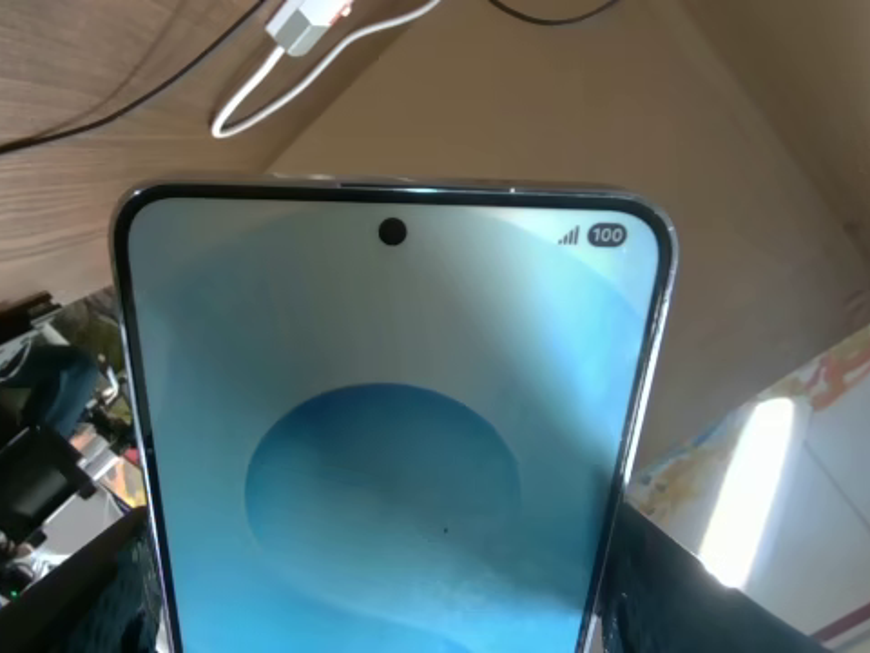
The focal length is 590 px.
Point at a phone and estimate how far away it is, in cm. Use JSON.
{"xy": [392, 336], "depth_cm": 8.3}
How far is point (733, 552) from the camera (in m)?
2.23
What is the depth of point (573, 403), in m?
0.09
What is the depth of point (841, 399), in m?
2.01
